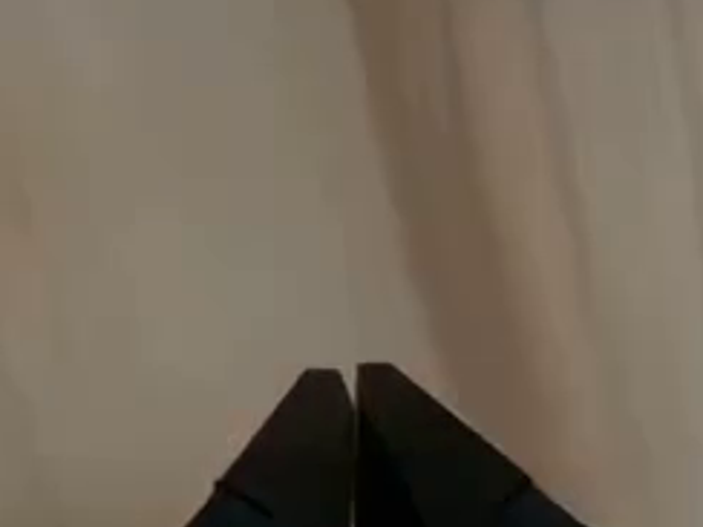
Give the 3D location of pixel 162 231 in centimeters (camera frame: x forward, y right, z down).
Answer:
(24.4, -5.0, -0.8)

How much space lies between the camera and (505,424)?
281 millimetres

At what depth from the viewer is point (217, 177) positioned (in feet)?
0.80

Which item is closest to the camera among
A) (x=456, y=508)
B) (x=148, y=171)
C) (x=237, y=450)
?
(x=456, y=508)

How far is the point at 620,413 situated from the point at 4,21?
0.21 m

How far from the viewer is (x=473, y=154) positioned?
0.26 m

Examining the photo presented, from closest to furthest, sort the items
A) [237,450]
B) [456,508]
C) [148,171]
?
[456,508] → [148,171] → [237,450]

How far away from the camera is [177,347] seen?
25.1cm

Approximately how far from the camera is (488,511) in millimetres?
71

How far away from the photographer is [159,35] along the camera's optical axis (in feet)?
0.77

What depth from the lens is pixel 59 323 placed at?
242mm

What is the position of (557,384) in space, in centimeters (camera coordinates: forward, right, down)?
(28.3, 5.9, 3.5)

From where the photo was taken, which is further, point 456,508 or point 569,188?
point 569,188

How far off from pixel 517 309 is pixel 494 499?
0.20m

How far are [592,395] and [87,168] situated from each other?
16.0 centimetres

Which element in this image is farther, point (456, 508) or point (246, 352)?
point (246, 352)

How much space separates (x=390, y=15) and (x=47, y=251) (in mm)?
109

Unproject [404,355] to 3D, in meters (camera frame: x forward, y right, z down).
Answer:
(0.269, 0.014, 0.026)

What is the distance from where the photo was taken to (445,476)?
0.251ft

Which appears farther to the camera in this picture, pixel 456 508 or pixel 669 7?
pixel 669 7

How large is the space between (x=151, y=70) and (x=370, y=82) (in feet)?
0.19

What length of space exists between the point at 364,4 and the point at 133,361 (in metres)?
0.11

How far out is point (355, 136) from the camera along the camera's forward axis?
0.827ft
